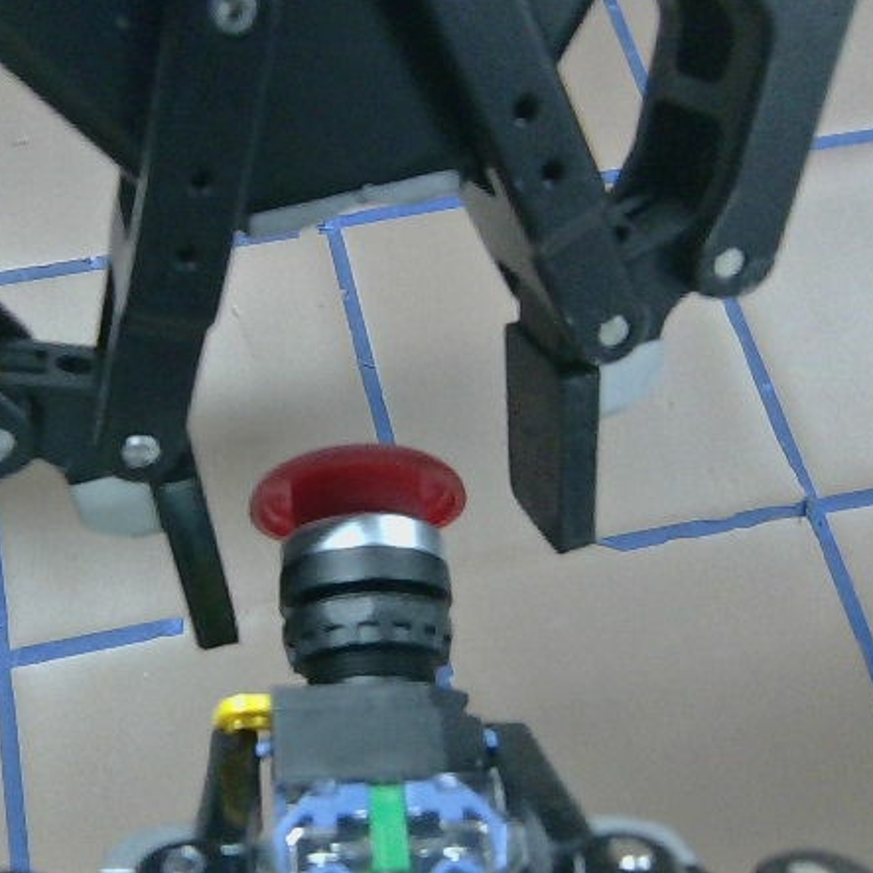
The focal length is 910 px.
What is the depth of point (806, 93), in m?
0.13
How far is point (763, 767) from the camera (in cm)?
48.8
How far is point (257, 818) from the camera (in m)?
0.13
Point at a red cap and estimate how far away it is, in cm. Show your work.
Location: (343, 479)
Edge pixels: (253, 495), (460, 482)
Size in the image = sqrt((460 - 253)^2 + (495 - 482)^2) = 207 px
True size: about 4.0 cm
Depth = focal length * true size / size in the image = 910 * 4.0 / 207 = 17.6 cm
